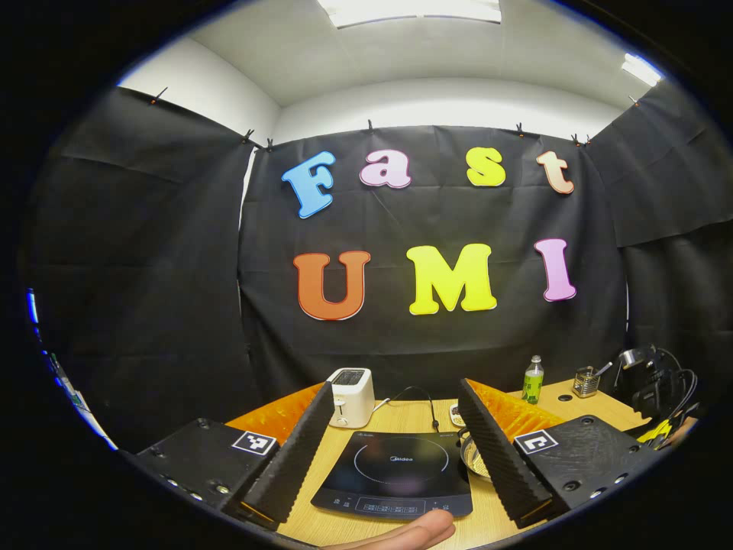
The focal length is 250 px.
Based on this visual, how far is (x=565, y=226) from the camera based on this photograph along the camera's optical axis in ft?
2.478

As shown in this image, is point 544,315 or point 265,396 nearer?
point 544,315

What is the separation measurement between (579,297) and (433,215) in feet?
2.402

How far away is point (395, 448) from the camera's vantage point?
1.402 ft

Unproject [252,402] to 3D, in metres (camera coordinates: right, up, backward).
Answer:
(-0.507, -0.594, -0.819)

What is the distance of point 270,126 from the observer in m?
1.290

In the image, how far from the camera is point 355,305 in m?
0.928

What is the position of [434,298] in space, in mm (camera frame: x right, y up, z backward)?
(255, -100, -885)

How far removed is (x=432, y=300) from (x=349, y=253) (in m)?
0.381

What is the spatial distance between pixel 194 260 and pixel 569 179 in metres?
1.677

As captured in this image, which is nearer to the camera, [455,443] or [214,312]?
[455,443]

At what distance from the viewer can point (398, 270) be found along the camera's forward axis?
92.7 cm

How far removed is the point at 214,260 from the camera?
870mm

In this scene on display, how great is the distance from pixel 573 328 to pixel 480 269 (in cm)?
49.6

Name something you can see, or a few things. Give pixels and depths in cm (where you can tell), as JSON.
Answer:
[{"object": "white toaster", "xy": [350, 396], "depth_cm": 55.7}, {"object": "induction cooktop", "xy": [397, 472]}, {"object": "wooden table", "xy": [403, 417], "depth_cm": 62.3}, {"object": "pot", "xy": [476, 458]}]

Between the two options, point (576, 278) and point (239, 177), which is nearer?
point (576, 278)

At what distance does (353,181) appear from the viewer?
0.997 metres

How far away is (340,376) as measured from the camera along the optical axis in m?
0.672
